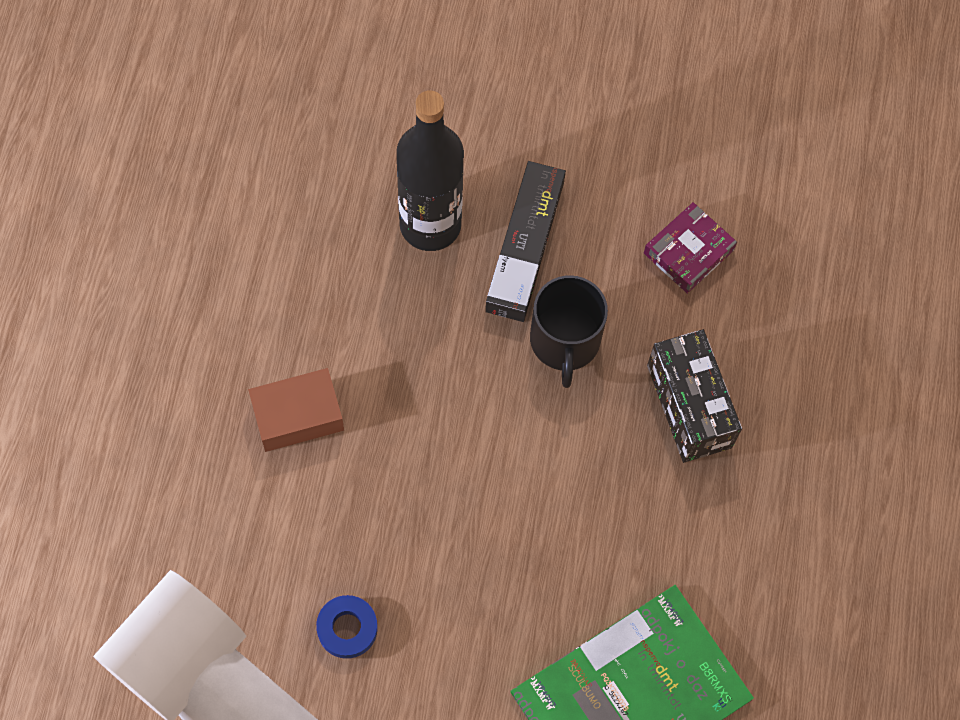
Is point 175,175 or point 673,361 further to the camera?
point 175,175

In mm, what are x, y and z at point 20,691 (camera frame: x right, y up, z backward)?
(-507, -365, -1943)

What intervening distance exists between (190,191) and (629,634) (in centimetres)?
75.7

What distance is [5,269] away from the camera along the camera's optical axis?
2119 millimetres

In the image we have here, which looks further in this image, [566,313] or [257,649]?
[566,313]

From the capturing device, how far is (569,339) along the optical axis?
210.0 centimetres

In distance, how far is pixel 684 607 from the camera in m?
1.981

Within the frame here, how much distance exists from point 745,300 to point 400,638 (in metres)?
0.582

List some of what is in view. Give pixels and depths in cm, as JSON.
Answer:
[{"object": "box", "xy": [690, 247], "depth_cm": 212.1}, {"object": "bottle", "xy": [430, 178], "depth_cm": 196.1}]

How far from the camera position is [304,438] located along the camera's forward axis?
2.042 metres

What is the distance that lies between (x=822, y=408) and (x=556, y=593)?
0.389m

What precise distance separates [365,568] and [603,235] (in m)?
0.503

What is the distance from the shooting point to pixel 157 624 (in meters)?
1.165

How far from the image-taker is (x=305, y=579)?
6.544 ft

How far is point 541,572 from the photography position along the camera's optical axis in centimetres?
200.4

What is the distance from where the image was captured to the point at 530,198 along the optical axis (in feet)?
6.980

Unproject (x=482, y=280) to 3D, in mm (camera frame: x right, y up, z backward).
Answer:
(3, 96, -2129)
